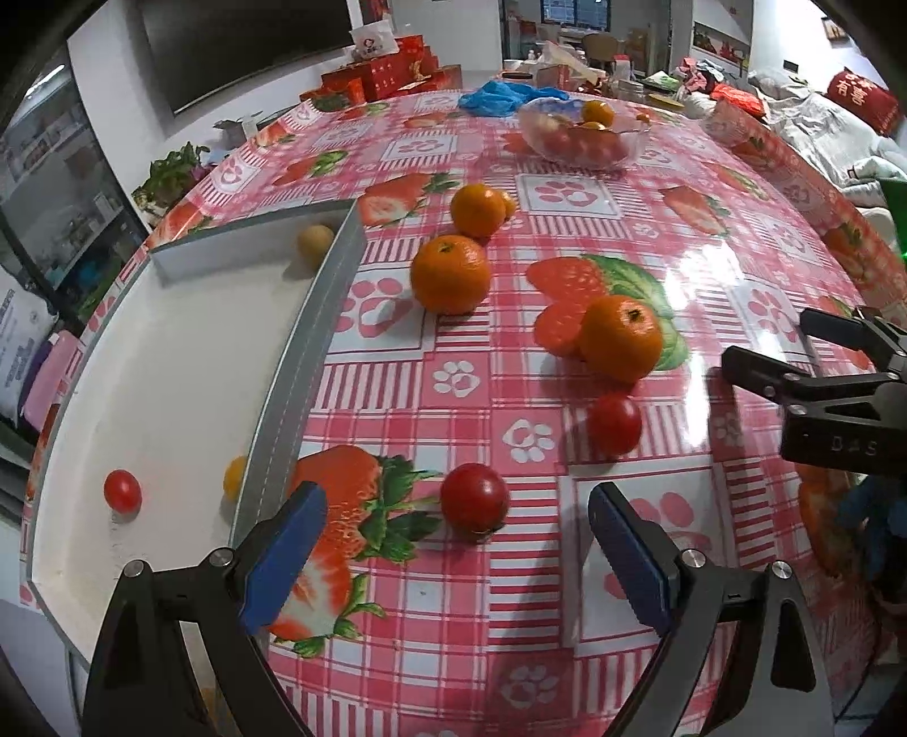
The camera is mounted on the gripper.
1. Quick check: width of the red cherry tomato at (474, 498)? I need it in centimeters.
~2.3 centimeters
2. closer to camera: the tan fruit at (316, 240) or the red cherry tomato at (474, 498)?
The red cherry tomato
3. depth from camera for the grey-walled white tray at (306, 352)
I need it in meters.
~0.137 meters
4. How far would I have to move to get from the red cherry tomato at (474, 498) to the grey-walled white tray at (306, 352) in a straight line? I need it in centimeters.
~9.0 centimeters
